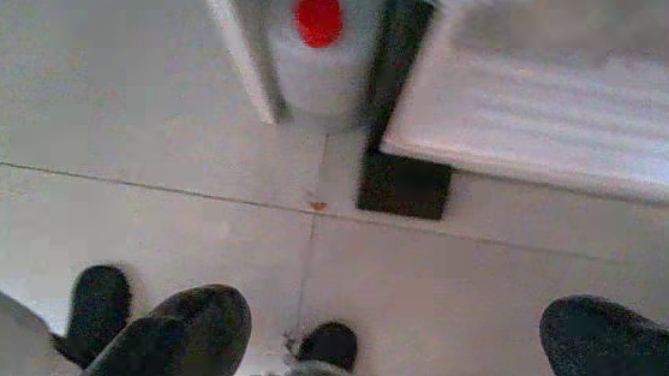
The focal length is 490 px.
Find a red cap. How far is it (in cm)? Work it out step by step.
Pixel: (318, 21)
Edges: (293, 17), (342, 17)
Apparent size = 342 − 293 = 49 px
Physical size ≈ 4.0 cm
Depth = focal length × physical size ÷ apparent size = 490 × 4.0 ÷ 49 = 40.0 cm
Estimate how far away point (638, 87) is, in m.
0.530
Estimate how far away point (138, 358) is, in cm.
6.9
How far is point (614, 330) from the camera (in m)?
0.083
